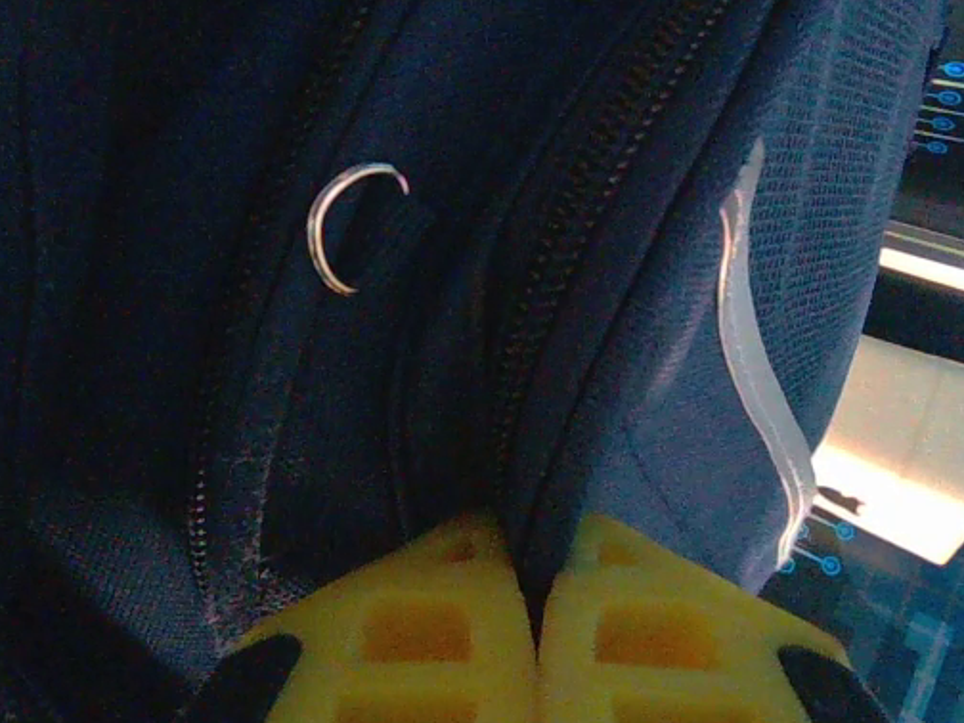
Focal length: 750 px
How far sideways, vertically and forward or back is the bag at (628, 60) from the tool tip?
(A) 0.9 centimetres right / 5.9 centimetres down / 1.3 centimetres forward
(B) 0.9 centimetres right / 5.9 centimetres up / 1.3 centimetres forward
(B) 0.9 centimetres right / 5.9 centimetres up / 1.3 centimetres forward
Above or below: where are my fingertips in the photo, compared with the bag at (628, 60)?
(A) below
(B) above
(A) below
